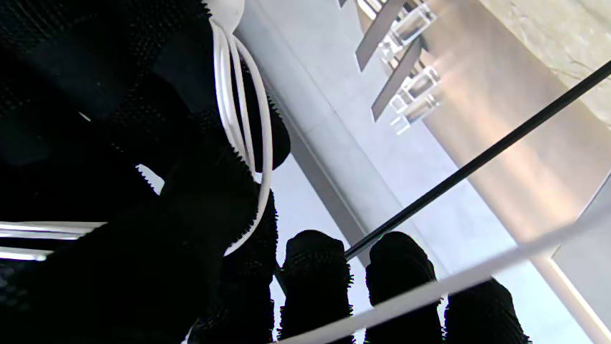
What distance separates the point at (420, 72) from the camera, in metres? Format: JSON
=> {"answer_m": 0.538}
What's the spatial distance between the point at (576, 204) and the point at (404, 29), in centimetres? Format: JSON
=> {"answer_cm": 31.4}
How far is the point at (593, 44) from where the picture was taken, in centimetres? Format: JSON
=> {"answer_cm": 32.3}
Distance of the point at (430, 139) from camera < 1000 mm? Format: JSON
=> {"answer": true}
